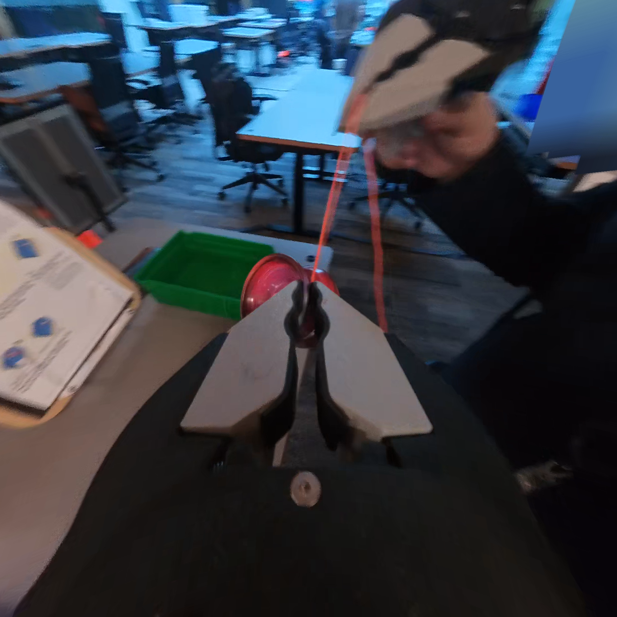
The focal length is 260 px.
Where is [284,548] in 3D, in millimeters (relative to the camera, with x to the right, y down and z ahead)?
(-4, 40, 43)

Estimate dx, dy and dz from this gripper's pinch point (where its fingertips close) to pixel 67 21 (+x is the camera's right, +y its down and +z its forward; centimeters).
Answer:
(-443.5, -526.6, 460.9)

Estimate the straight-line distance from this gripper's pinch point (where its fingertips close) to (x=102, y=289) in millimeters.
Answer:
641

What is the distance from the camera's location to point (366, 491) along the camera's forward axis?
0.05 m

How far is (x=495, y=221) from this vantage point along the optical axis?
0.985ft

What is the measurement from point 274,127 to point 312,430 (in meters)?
1.87

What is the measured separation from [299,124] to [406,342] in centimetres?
162.1

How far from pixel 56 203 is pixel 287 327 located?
42.62 inches

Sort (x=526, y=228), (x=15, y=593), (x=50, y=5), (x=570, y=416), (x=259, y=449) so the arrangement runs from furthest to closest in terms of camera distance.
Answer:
(x=50, y=5) > (x=15, y=593) > (x=526, y=228) > (x=570, y=416) > (x=259, y=449)

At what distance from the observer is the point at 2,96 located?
1830mm

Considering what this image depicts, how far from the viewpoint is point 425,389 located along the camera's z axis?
7.4 centimetres

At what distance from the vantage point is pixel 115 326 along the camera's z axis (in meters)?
0.58

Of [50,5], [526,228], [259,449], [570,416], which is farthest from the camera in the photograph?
[50,5]

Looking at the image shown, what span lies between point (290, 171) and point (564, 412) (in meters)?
3.23

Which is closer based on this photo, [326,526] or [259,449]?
[326,526]

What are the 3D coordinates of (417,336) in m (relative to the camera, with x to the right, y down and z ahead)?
(0.670, 0.173, 1.589)

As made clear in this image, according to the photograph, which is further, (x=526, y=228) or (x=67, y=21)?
(x=67, y=21)

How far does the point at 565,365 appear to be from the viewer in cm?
22.9

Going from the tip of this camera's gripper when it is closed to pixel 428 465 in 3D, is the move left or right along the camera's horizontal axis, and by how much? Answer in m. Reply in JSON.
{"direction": "right", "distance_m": 0.027}

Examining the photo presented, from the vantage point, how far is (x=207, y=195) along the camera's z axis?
2.56 meters

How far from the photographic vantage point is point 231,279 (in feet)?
2.51

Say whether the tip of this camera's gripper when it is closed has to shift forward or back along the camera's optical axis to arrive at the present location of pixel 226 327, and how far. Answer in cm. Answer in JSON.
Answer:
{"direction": "forward", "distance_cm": 50.9}

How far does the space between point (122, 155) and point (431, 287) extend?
3114 millimetres

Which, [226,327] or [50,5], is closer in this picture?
[226,327]

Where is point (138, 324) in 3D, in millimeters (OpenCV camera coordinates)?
(-430, 40, 657)

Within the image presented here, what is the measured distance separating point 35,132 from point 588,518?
1.26 meters

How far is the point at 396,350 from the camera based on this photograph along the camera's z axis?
0.289 feet
